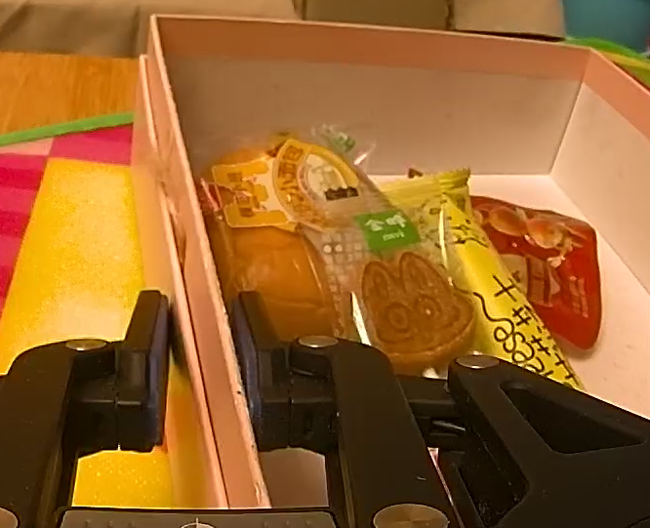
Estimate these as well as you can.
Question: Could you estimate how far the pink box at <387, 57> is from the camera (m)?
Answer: The depth is 0.272 m.

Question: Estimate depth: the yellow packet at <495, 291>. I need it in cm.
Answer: About 21.3 cm from the camera.

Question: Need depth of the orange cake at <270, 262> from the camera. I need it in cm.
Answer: Depth: 20.1 cm.

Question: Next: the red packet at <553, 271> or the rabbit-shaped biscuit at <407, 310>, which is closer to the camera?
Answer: Pretty sure it's the rabbit-shaped biscuit.

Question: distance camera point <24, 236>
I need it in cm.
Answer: It's about 22.9 cm away.

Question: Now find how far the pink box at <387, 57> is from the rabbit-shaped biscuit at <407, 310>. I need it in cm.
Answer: I get 12.1 cm.

